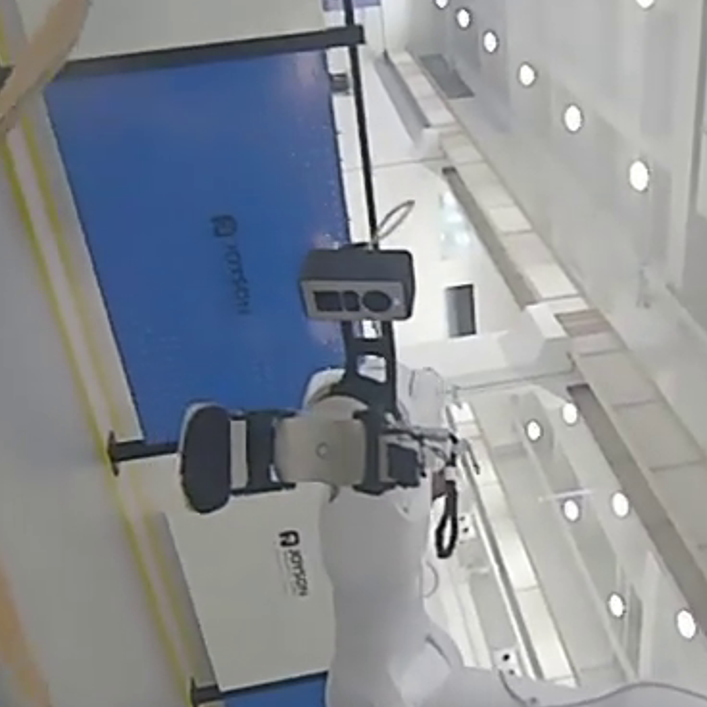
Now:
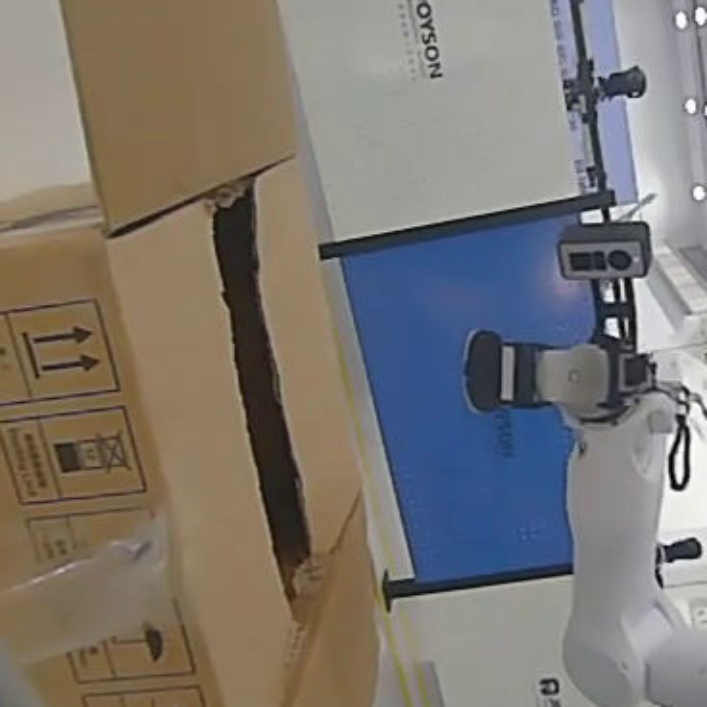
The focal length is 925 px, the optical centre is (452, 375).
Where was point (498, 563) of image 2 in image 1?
hidden
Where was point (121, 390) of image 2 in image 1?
out of view
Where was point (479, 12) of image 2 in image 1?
out of view
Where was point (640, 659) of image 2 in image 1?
out of view
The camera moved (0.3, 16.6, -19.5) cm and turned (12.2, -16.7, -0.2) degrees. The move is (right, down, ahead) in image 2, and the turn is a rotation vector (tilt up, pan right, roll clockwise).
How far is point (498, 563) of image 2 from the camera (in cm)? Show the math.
In image 1: hidden, so can't triangulate
Depth by eye ≈ 380.8 cm
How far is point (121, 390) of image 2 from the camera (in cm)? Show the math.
In image 1: out of view, so can't triangulate
Depth by eye ≈ 30.9 cm
